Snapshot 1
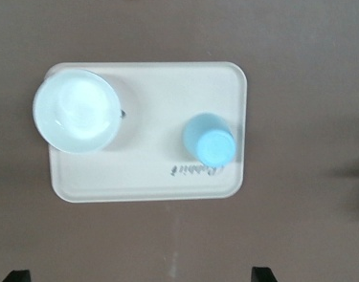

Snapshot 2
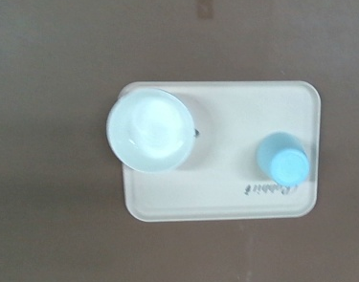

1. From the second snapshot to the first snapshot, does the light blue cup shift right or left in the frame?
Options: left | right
left
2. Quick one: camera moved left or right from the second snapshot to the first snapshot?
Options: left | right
right
